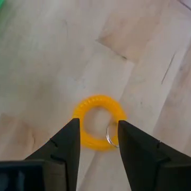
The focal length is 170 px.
| fingertip-to-orange spring keychain at 99,122 distance (cm) | 7 |
